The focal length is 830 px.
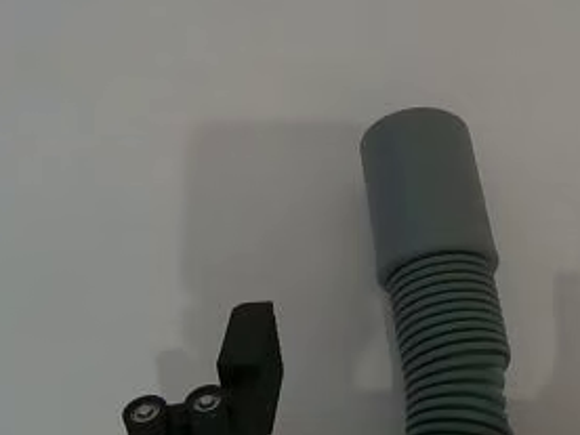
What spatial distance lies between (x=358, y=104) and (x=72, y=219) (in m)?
0.077

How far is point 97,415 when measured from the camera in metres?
0.184

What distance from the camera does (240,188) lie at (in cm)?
20.9

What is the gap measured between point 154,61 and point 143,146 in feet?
0.088

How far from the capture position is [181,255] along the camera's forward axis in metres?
0.202

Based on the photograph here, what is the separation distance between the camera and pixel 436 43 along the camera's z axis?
0.225 meters

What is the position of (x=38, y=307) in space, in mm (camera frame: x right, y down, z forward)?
(-56, 21, 199)

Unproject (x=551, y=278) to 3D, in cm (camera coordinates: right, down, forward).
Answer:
(6.1, 1.4, 18.7)

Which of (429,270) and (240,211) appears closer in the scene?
(429,270)

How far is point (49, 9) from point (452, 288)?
14.5cm

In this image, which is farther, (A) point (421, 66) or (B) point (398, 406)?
(A) point (421, 66)

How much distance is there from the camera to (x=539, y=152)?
20.5 cm

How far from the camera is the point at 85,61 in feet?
0.763

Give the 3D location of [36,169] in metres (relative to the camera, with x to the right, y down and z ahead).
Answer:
(-0.062, -0.012, 0.217)

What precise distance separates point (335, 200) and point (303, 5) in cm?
6.4

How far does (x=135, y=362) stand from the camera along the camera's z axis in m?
0.190

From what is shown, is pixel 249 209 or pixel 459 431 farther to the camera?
pixel 249 209

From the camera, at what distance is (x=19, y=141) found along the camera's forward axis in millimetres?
222

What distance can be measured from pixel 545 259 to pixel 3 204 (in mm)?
132

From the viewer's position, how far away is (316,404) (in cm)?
18.0

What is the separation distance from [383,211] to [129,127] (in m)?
0.082
